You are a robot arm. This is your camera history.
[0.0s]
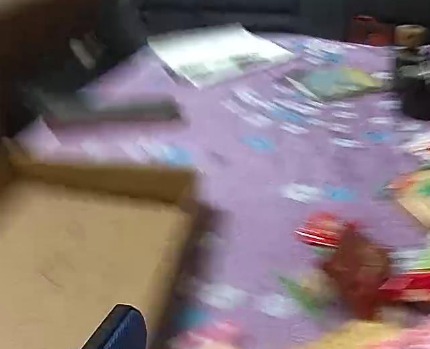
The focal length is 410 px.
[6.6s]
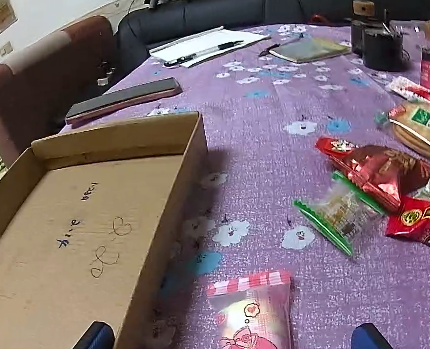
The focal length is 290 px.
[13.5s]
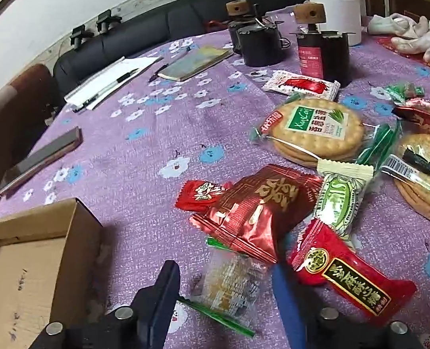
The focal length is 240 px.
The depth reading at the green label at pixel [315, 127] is 17 centimetres.
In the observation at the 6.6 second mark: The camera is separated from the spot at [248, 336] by 10 centimetres.
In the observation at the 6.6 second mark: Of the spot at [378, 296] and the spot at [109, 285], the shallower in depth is the spot at [378, 296].
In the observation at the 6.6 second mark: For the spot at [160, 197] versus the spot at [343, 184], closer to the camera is the spot at [343, 184].
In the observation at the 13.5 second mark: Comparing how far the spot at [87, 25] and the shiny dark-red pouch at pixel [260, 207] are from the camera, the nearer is the shiny dark-red pouch at pixel [260, 207].
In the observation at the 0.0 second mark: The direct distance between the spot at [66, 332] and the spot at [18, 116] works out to 128 centimetres.
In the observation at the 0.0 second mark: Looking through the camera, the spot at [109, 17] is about 162 centimetres away.
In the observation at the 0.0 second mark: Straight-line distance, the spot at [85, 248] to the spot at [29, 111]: 116 centimetres.
